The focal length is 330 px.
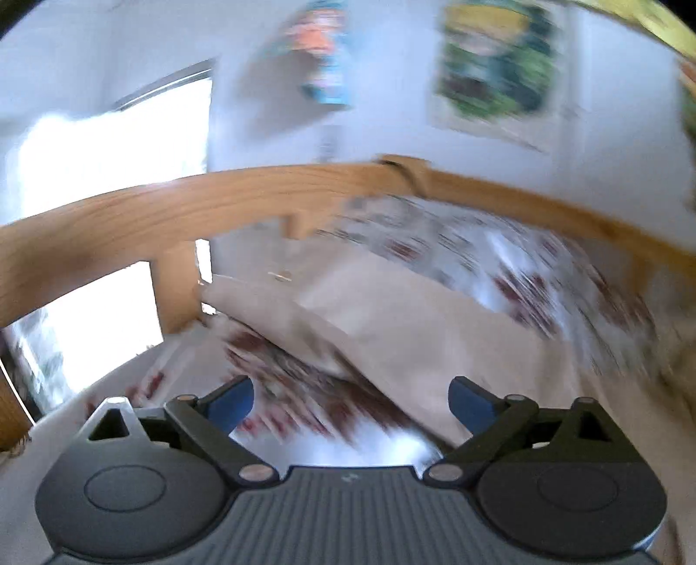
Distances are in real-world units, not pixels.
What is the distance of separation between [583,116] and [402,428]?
65.2cm

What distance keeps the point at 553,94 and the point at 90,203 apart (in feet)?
2.341

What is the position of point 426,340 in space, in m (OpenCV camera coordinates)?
(0.066, 0.035, 0.278)

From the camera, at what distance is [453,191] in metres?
0.559

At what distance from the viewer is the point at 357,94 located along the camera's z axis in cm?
61.9

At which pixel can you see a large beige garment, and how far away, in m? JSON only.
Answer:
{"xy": [404, 313], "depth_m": 0.294}

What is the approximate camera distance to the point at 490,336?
0.307m

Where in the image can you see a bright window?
[109,152]

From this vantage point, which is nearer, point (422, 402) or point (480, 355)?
point (422, 402)

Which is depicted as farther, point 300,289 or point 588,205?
point 588,205

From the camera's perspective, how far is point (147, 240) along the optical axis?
177 millimetres

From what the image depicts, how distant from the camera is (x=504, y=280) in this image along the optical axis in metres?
0.353

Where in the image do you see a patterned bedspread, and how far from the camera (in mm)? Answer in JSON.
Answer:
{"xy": [521, 270], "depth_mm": 400}

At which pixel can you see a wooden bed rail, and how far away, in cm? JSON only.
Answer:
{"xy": [218, 200], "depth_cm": 22.8}

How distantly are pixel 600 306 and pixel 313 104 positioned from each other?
0.747m

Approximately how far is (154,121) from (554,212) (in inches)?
50.91

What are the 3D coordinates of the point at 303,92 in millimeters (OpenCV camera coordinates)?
(-118, -509, 665)

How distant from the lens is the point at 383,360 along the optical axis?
0.804ft

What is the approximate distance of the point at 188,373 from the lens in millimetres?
188

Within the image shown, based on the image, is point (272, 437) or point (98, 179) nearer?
point (272, 437)

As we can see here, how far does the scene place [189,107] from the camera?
0.826m
